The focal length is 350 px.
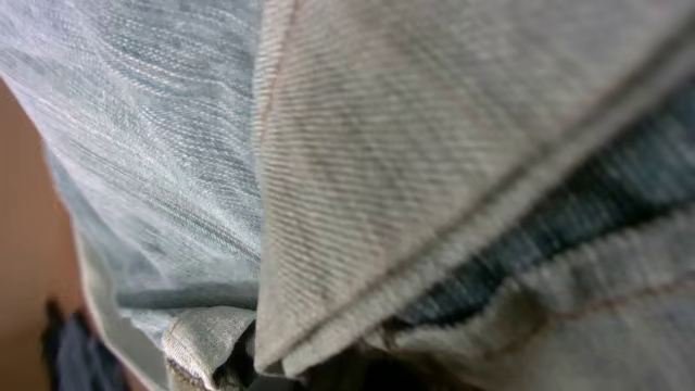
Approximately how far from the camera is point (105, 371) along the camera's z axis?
0.41 meters

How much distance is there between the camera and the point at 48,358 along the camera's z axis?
24.24 inches

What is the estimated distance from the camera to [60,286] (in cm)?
51.0

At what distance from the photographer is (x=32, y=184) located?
1.236 feet

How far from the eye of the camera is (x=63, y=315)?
55.6 centimetres

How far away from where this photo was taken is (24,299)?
1.885 ft

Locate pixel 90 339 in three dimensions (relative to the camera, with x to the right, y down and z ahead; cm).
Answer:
(-31.8, 18.2, 43.7)

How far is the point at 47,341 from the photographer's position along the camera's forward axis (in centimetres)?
62.0

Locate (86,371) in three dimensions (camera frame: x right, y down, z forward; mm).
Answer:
(-321, 222, 434)

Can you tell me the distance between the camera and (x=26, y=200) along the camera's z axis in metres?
0.40

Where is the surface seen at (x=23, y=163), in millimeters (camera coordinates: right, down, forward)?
(-320, -31, 348)

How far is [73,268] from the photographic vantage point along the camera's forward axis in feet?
1.41
